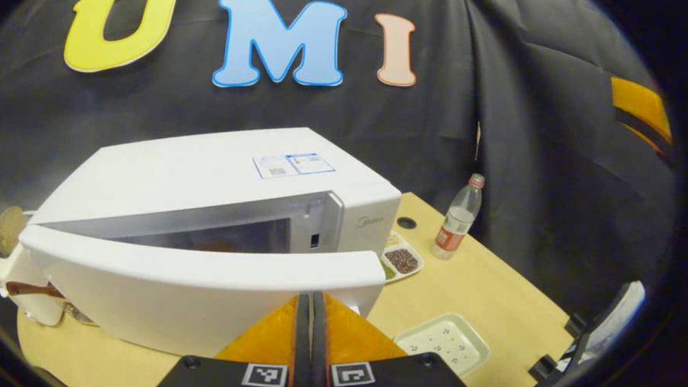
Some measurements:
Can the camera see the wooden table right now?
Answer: Yes
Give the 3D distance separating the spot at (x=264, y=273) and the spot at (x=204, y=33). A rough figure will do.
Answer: The estimated distance from the spot at (x=204, y=33) to the spot at (x=264, y=273) is 61 centimeters.
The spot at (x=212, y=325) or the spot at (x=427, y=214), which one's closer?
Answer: Measured from the camera, the closer of the spot at (x=427, y=214) and the spot at (x=212, y=325) is the spot at (x=212, y=325).
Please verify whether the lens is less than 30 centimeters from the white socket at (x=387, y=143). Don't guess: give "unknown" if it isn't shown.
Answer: unknown
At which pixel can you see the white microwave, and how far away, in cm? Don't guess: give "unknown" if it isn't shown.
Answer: (x=203, y=174), 24 centimeters
